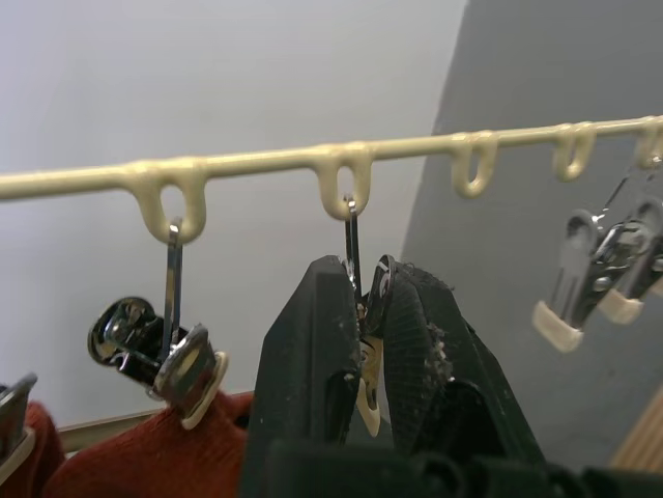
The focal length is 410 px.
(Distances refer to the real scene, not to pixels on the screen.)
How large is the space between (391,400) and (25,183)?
0.09 m

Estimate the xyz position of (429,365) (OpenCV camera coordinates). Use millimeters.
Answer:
(16, 20, 67)

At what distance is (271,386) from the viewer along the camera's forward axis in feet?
0.21

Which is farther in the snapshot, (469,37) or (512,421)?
(469,37)

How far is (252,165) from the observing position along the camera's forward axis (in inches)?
4.10

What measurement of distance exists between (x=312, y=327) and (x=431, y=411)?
0.079 ft

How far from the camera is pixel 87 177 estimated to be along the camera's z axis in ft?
0.29

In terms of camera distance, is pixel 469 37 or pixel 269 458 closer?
pixel 269 458

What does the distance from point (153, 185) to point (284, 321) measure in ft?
0.15

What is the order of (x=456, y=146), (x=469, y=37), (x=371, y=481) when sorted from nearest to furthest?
(x=371, y=481), (x=456, y=146), (x=469, y=37)

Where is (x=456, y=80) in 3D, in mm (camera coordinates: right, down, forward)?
(260, -352, 850)

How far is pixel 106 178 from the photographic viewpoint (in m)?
0.09

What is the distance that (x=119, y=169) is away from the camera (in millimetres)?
91

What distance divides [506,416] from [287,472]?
0.04 meters

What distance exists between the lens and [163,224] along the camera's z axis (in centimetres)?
10.1

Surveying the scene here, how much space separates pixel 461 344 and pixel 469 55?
883 millimetres

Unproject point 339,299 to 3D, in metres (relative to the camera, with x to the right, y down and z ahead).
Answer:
(0.001, 0.010, 0.077)

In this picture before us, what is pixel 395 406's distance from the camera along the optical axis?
75 mm

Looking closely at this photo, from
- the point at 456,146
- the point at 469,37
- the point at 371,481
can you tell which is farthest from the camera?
the point at 469,37

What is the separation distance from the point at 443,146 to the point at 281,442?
9.6 centimetres

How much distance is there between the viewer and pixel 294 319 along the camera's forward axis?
75mm

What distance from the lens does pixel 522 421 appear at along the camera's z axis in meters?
0.06
